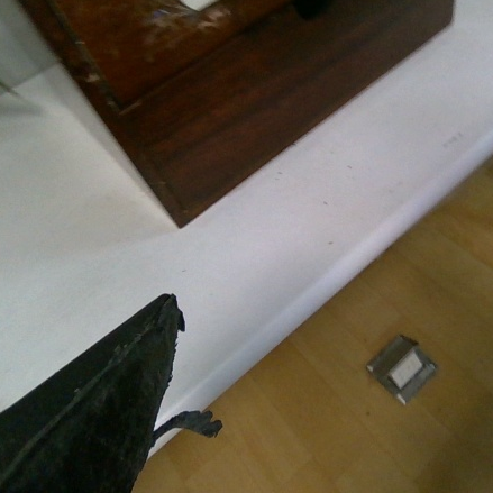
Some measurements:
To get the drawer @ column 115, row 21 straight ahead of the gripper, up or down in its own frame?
up
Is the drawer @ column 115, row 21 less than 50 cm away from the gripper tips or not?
yes
